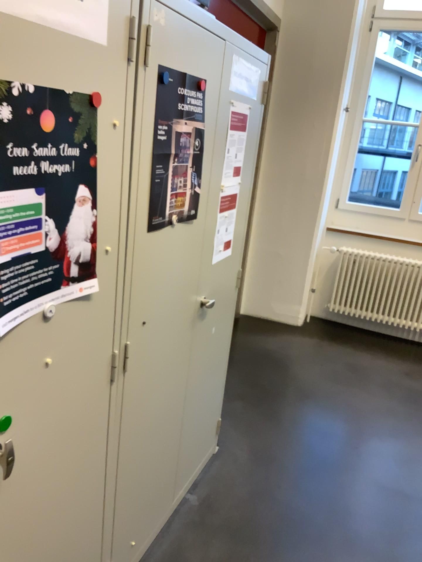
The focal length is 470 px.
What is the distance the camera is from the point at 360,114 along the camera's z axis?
13.6 ft

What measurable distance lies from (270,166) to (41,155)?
10.7 feet

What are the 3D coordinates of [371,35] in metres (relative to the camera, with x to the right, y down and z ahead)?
(1.36, -2.02, 3.98)

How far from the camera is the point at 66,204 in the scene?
3.10ft

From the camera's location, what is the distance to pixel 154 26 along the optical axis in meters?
1.10

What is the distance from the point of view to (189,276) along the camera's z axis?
167 centimetres

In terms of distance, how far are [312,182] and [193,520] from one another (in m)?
2.77

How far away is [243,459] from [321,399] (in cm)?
86

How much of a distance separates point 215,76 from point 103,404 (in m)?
1.04

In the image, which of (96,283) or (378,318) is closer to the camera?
(96,283)

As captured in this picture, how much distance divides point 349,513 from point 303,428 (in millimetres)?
630

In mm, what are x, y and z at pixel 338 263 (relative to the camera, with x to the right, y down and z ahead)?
(1149, -102, 4223)

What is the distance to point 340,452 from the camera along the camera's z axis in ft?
8.36

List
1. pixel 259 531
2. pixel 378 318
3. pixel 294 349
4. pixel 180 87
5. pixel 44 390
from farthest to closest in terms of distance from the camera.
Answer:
1. pixel 378 318
2. pixel 294 349
3. pixel 259 531
4. pixel 180 87
5. pixel 44 390

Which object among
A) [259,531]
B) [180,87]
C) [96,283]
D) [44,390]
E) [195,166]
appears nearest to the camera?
[44,390]

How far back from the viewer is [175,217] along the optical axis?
144 centimetres

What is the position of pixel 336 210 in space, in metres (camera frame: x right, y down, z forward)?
(1.15, -0.59, 4.31)

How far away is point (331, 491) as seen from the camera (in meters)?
2.25

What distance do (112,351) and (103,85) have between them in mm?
660

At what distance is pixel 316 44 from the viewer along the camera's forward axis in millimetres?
3629

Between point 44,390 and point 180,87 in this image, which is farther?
point 180,87

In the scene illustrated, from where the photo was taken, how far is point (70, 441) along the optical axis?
115 cm

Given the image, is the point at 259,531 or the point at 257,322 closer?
the point at 259,531
